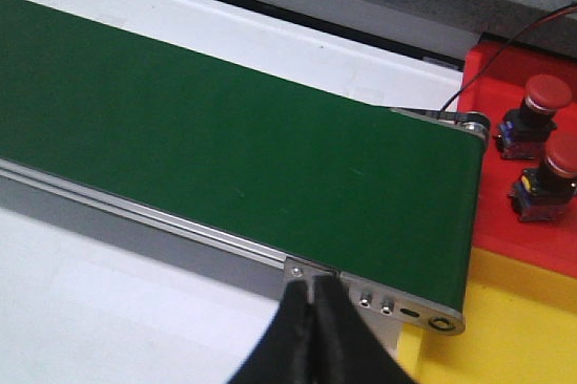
Which way is the yellow tray located at (547, 364) from the fingertips, left or right, and how far?
Answer:
Right: 6.4 in
How far should you strafe to line up with the red plastic tray located at (565, 246)?
Answer:
Right: 8.1 in
What's the distance from my viewpoint to the yellow tray located at (547, 364)?
Answer:
14.3 in
